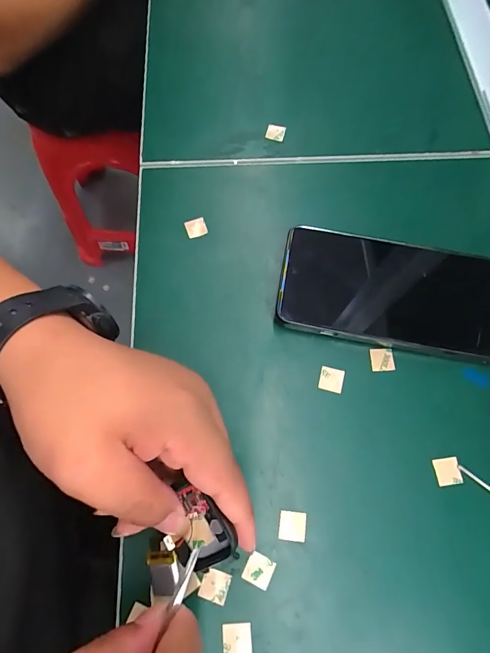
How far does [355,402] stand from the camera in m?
0.248

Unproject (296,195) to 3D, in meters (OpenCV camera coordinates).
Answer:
(0.041, -0.104, 0.301)

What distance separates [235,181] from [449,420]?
0.763 feet

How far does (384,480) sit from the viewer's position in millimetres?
234

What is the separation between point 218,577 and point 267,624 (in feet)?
0.116

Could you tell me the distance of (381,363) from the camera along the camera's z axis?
256mm

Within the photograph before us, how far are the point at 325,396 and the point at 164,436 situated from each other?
0.394ft

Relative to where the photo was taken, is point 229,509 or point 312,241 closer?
point 229,509

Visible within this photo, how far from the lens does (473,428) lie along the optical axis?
241 millimetres

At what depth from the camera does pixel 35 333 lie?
7.33 inches

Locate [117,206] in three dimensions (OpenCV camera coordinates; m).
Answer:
(-0.394, -0.370, 1.172)

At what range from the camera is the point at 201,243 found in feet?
0.950

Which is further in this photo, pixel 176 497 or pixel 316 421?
pixel 316 421

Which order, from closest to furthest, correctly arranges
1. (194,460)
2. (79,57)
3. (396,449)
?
(194,460)
(396,449)
(79,57)

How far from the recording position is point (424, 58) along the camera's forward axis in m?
0.671

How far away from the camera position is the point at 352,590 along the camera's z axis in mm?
212

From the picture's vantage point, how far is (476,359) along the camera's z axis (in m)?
0.249

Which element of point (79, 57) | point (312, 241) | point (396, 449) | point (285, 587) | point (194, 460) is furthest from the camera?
point (79, 57)

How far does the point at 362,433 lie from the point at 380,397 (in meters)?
0.027

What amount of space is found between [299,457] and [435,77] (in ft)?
2.560

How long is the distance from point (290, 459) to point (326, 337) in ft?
0.279

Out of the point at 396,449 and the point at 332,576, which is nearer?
the point at 332,576

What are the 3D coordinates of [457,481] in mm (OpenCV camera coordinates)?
(130, 95, 232)
